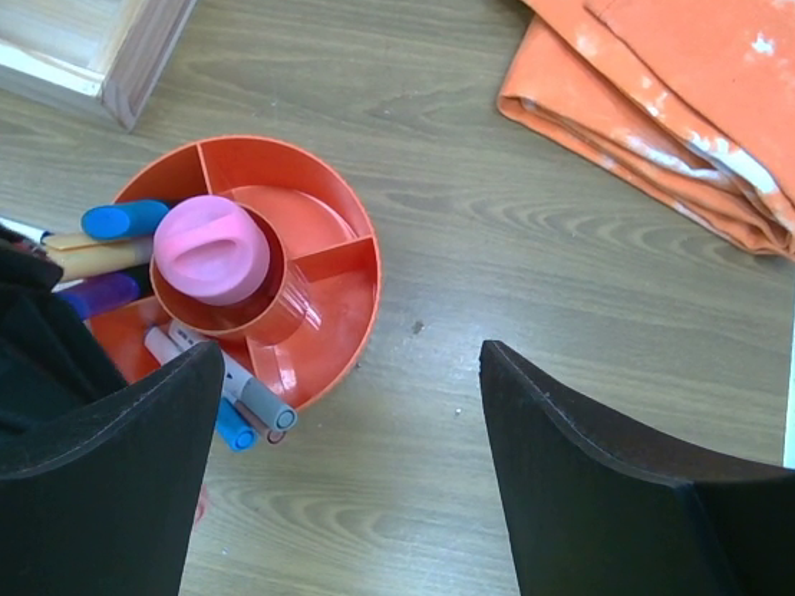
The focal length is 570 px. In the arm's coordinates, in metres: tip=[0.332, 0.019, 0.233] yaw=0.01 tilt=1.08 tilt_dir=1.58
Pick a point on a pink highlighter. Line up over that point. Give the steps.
Pink highlighter: pixel (207, 246)
Going straight down, the gripper lands at: (364, 382)
Gap right in the image ≈ -0.057 m
Gap up in the image ≈ 0.047 m
Image right, in the arm's axes = (cos(yaw), sin(yaw)) = (cos(0.01), sin(0.01)) = (1.000, 0.010)
Image up, in the arm's axes = (-sin(yaw), cos(yaw)) = (-0.010, 1.000)
Move = gap right × image right + gap up × image up = -0.057 × (1.000, 0.010) + 0.047 × (-0.010, 1.000) = (-0.057, 0.046) m
Goal = tip + move = (0.332, 0.019) + (-0.057, 0.046) = (0.275, 0.065) m
Length of the move = √((-0.057)² + 0.046²) = 0.073 m
Lined up before the move (within 0.02 m)? 0.073 ≥ 0.02, so no
